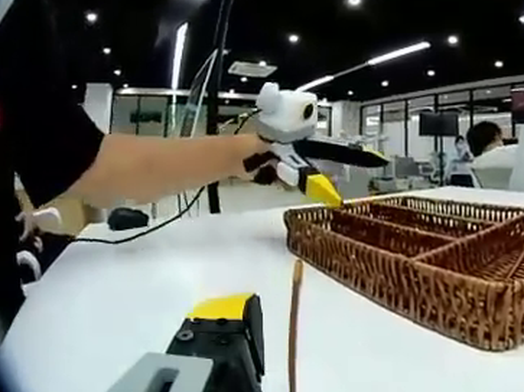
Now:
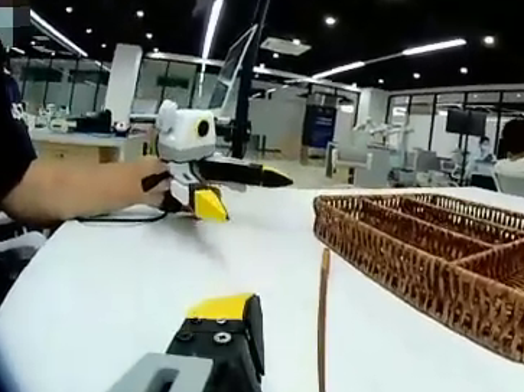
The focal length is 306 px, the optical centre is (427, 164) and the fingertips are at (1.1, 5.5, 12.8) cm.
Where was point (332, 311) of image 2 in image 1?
[303, 318]
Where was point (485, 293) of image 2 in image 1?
[444, 284]
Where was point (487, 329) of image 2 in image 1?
[452, 320]
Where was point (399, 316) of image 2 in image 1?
[369, 316]
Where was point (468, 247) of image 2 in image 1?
[432, 243]
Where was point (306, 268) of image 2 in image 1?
[279, 280]
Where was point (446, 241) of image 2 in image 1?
[413, 239]
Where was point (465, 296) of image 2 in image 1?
[427, 289]
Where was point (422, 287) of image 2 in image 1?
[387, 286]
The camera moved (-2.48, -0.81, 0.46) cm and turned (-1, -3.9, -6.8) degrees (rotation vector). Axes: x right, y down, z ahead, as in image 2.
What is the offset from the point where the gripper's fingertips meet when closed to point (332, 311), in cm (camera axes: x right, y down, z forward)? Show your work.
Same point in image 1: (303, 318)
Lens distortion: too large to triangulate
Estimated depth ≈ 22.2 cm
Right of the camera ≈ -7.9 cm
Down from the camera ≈ 12.2 cm
Offset = (right, down, depth) - fingertips = (-7.9, 12.2, 22.2) - (1.1, 5.5, 12.8) = (-9.0, 6.7, 9.4) cm
Would the fingertips close on that exact spot? no
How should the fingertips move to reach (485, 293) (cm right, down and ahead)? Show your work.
Same point in image 1: (444, 284)
Lens distortion: too large to triangulate
Estimated depth ≈ 19.8 cm
Right of the camera ≈ 4.1 cm
Down from the camera ≈ 9.0 cm
Offset = (right, down, depth) - fingertips = (4.1, 9.0, 19.8) - (1.1, 5.5, 12.8) = (3.0, 3.5, 7.0) cm
Would the fingertips close on that exact spot? no
